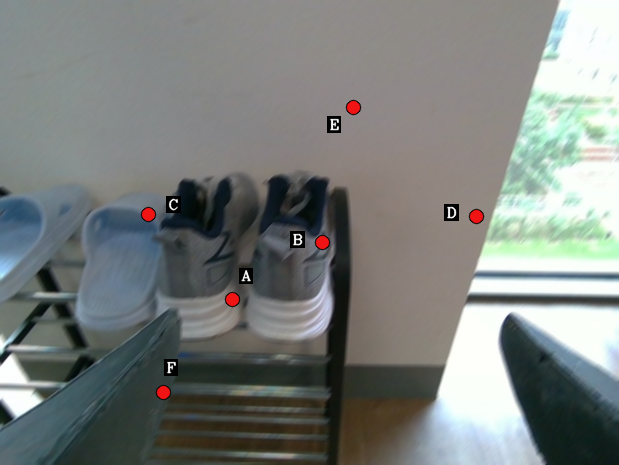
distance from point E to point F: 463 mm
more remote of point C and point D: Point D
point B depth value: 337 mm
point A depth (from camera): 396 mm
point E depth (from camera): 496 mm
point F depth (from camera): 90 mm
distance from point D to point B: 343 mm
